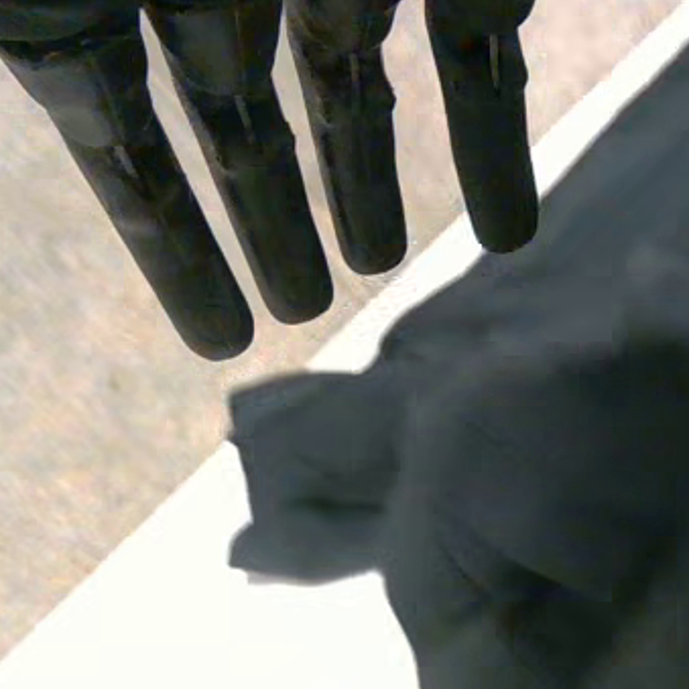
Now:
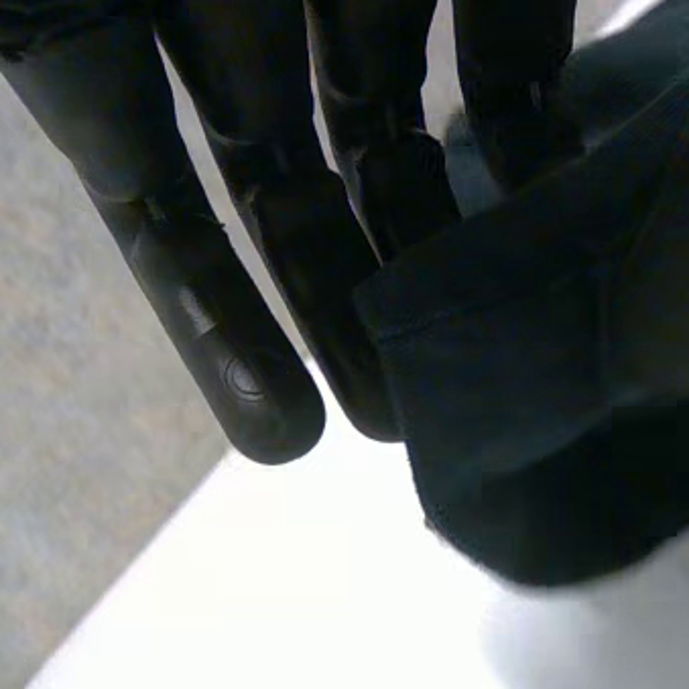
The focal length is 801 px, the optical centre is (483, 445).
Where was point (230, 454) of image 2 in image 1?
[152, 520]
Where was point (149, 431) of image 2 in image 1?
[73, 494]
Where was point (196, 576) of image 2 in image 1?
[107, 641]
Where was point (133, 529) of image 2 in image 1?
[47, 589]
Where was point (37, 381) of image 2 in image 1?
out of view
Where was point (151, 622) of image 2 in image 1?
[58, 685]
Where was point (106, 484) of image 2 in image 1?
[25, 544]
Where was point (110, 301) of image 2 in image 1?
[47, 368]
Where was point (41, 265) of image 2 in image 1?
out of view
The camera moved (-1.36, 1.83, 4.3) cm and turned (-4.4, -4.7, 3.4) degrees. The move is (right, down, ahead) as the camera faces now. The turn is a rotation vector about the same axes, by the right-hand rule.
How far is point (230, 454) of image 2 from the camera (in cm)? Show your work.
Same point in image 1: (152, 520)
Lens distortion: small
Corrected for the turn = (152, 520) rotated by (4.4, 4.7, -3.4) degrees = (231, 474)
Disparity in y = 474 - 454 = 20 px
Pixels from centre = 474 - 445 = 29 px
Depth = (focal length * move down - pixels from centre * move ahead) / disparity = (801 * 1.83 - 29 * 4.3) / 20 = (1465.83 - 124.7) / 20 = 1341.13 / 20 = 67.1 cm
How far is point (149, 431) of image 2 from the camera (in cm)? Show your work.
Same point in image 1: (73, 494)
Lens distortion: small
Corrected for the turn = (73, 494) rotated by (4.4, 4.7, -3.4) degrees = (155, 453)
Disparity in y = 453 - 431 = 22 px
Pixels from centre = 453 - 445 = 8 px
Depth = (focal length * move down - pixels from centre * move ahead) / disparity = (801 * 1.83 - 8 * 4.3) / 22 = (1465.83 - 34.4) / 22 = 1431.43 / 22 = 65.1 cm
